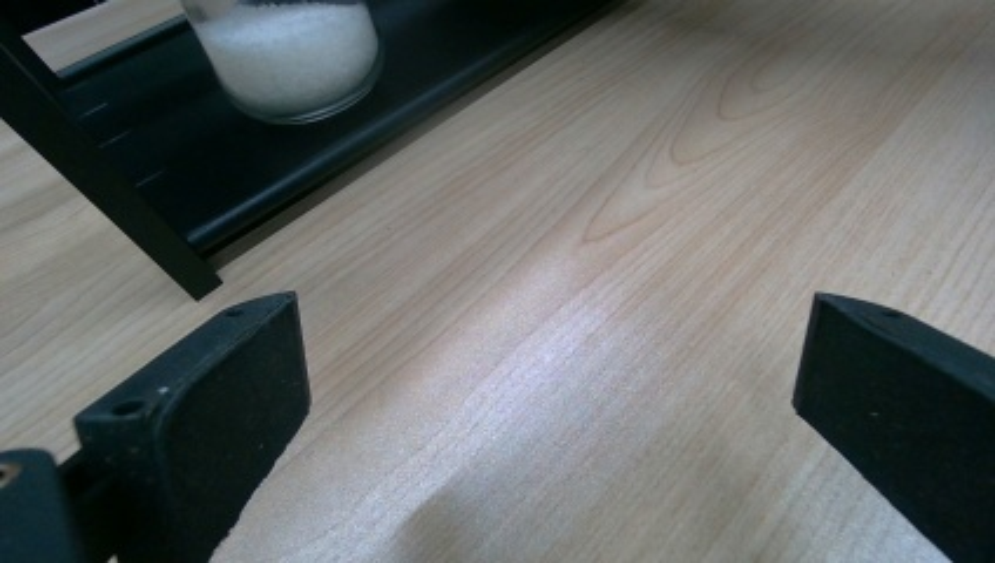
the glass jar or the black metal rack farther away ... the black metal rack
